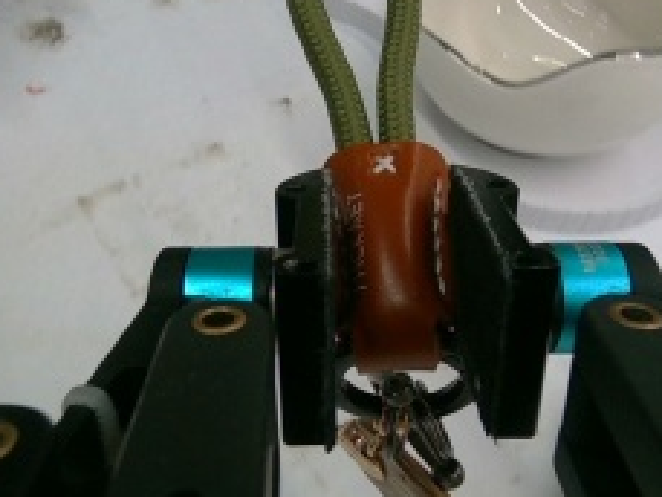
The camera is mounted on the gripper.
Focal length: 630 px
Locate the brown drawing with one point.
I don't see any brown drawing in this image.
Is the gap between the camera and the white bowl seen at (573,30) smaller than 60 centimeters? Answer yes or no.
Yes
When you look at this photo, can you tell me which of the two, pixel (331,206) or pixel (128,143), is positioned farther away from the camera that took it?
Pixel (128,143)
